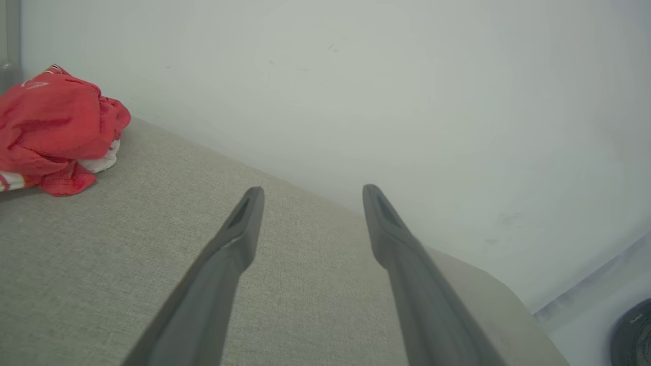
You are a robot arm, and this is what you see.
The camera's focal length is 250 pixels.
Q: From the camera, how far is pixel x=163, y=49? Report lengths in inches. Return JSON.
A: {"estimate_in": 21.1}
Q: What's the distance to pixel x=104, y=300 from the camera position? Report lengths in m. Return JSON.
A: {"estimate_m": 0.184}
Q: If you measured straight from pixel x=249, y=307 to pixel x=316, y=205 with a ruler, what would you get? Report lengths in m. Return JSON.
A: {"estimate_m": 0.237}
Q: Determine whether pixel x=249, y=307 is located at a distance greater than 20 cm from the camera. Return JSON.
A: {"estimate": true}
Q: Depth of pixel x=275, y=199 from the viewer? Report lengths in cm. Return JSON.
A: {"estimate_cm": 40.7}
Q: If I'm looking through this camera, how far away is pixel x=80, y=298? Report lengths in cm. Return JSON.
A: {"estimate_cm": 17.8}
